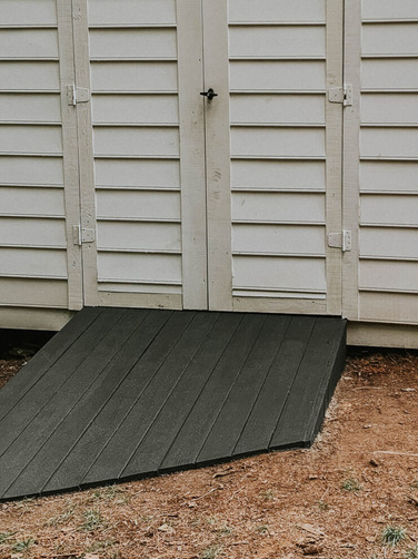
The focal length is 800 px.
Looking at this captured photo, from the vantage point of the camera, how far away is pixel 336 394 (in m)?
4.09

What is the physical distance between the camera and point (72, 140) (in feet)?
15.5

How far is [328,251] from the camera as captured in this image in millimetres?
4406

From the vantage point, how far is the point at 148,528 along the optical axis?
3.00 metres

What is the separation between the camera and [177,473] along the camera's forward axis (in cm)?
340

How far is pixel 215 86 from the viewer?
4.39 meters

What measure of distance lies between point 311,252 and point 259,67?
3.48 feet

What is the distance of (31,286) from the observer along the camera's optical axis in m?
5.04

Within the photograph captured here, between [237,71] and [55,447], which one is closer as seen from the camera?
[55,447]

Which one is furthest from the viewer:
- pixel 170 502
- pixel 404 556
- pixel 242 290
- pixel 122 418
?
pixel 242 290

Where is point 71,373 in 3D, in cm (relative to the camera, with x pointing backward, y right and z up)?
(-418, -68, -46)

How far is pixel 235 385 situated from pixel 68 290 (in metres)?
1.48

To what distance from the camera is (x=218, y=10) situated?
4301mm

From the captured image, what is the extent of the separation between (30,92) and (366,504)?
306 cm

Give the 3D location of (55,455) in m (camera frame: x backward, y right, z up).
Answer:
(-3.56, -0.64, -0.73)

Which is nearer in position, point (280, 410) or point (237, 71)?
point (280, 410)

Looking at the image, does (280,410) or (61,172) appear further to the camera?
(61,172)

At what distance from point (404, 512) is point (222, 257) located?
2004 mm

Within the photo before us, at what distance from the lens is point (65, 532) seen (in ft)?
9.97

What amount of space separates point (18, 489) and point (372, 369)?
1974mm

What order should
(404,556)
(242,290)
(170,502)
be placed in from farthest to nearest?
(242,290) > (170,502) > (404,556)

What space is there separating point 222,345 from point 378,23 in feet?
6.18

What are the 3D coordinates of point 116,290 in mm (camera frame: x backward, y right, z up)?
(-4819, -536, -54)
